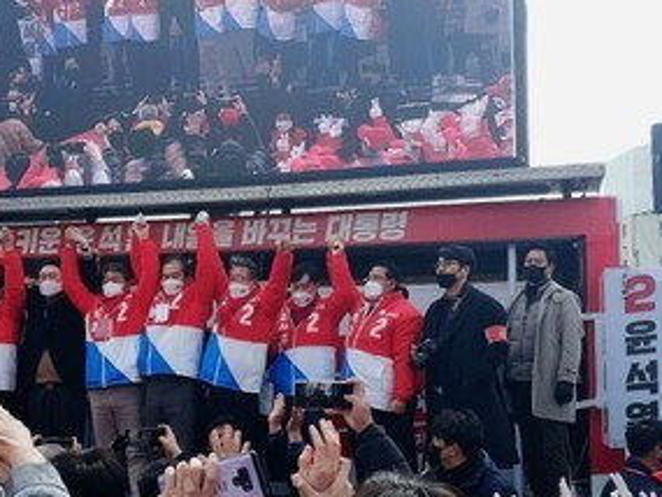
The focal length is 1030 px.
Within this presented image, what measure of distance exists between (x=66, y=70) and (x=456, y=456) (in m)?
6.98

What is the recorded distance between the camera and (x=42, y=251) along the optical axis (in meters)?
10.0

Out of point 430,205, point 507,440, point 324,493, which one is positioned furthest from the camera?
point 430,205

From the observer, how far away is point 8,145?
10745 mm

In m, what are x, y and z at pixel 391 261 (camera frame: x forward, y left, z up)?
(9.96, -0.56, -0.13)

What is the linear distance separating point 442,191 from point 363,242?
82 centimetres

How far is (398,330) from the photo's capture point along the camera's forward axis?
27.5 feet

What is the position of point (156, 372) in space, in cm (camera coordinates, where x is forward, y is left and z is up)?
(885, 151, -108)

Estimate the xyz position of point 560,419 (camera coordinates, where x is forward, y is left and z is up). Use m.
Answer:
(8.37, -1.81, -1.36)

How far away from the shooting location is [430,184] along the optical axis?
9324 mm

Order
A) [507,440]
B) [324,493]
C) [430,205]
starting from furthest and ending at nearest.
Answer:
1. [430,205]
2. [507,440]
3. [324,493]

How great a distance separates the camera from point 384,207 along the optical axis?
9.58m

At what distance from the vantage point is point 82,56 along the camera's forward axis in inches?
423

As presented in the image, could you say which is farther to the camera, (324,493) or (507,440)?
(507,440)

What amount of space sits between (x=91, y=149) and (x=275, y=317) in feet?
10.1

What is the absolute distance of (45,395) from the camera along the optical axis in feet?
30.9

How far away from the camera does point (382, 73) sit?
10.0m

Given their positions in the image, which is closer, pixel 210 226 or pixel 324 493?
pixel 324 493

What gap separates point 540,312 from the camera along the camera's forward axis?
8.44 m

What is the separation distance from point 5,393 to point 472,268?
449 centimetres

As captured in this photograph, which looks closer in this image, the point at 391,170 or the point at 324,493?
the point at 324,493

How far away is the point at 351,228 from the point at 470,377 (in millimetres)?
2081

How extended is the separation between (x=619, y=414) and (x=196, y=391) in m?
3.56
